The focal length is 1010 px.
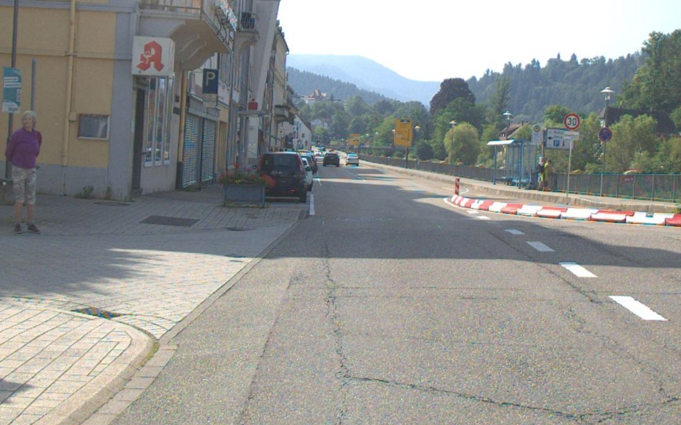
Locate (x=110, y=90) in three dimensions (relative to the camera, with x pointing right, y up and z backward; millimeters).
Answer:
(-5072, 2552, -22070)

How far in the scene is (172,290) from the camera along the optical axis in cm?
1073

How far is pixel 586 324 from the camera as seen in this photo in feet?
28.8

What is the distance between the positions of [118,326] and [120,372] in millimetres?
1941

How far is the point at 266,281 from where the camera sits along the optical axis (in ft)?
37.6

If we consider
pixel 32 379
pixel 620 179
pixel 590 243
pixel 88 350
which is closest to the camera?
pixel 32 379

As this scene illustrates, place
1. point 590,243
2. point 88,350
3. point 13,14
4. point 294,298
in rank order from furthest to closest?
1. point 13,14
2. point 590,243
3. point 294,298
4. point 88,350

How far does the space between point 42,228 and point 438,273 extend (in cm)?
704

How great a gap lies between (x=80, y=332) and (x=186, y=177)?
23913mm

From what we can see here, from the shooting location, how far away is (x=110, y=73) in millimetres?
22038

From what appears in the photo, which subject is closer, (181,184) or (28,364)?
(28,364)

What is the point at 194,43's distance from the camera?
27.2m

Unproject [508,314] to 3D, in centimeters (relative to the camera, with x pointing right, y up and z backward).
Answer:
(155, -89, -938)

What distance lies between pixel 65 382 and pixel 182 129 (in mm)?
24605

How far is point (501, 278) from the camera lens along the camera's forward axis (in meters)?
11.8

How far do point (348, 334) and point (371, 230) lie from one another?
985 cm

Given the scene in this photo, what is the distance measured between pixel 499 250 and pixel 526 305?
503cm

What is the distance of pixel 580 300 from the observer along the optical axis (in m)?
10.2

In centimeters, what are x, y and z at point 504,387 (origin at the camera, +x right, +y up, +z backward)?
(104, -106, -647)

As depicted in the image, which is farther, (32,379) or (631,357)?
(631,357)

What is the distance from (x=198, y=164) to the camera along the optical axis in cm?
3656

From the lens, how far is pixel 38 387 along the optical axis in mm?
6177

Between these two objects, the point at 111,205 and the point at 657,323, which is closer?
the point at 657,323
